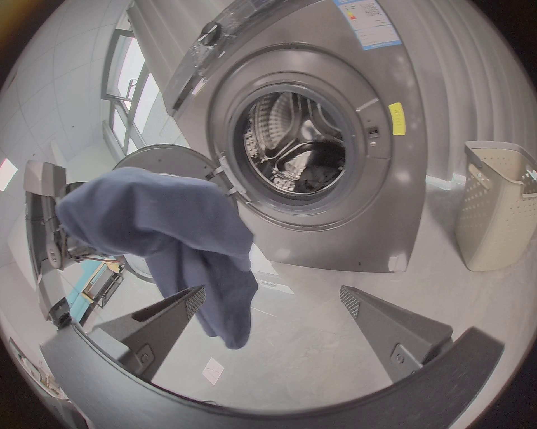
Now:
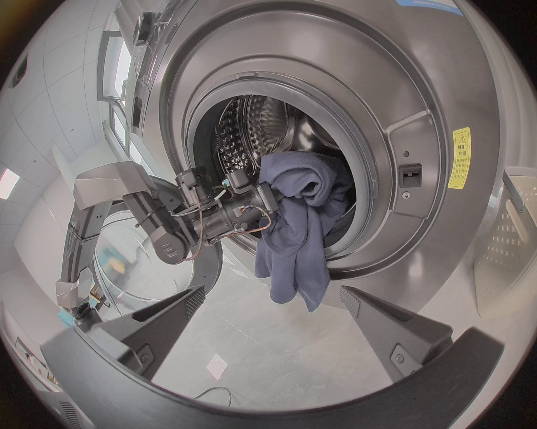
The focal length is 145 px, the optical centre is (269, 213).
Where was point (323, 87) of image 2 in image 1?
[326, 90]
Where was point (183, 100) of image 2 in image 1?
[234, 89]
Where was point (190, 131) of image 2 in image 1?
[235, 110]
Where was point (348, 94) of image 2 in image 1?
[338, 93]
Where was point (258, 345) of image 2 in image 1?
[268, 315]
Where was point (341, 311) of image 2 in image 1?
[342, 274]
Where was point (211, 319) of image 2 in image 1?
hidden
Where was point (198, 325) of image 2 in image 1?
hidden
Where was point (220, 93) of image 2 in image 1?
[267, 87]
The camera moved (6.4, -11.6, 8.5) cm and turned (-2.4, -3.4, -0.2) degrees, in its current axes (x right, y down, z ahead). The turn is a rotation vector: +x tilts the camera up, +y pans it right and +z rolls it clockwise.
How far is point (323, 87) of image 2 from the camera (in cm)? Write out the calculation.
Same point in image 1: (326, 90)
Lens distortion: too large to triangulate
Depth by eye ≈ 9.1 cm
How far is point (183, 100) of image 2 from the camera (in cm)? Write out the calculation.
Same point in image 1: (234, 89)
Lens distortion: too large to triangulate
Depth by eye ≈ 15.8 cm
